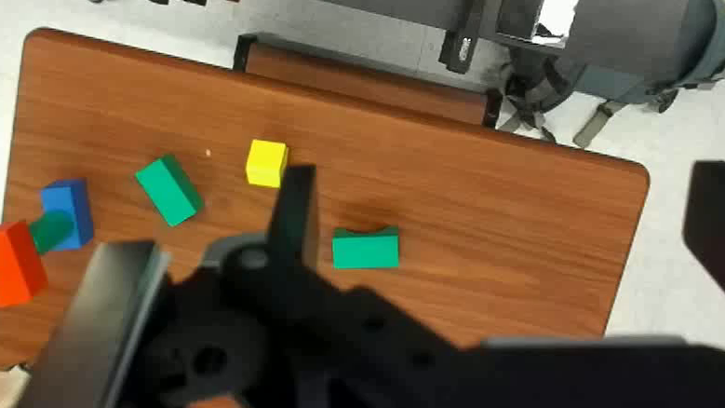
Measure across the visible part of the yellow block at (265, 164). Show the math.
True size ≈ 4.3 cm
Edge pixels: (262, 187), (270, 141)
Apparent size = √((270 − 262)² + (187 − 141)²) = 47 px
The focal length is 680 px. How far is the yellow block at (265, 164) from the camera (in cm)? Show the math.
Depth = focal length × true size / apparent size = 680 × 4.3 / 47 = 62.2 cm
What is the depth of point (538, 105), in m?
1.10
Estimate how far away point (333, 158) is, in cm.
63.7
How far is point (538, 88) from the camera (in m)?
1.07
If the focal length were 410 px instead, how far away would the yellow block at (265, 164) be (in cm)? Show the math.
Depth = focal length × true size / apparent size = 410 × 4.3 / 47 = 37.5 cm
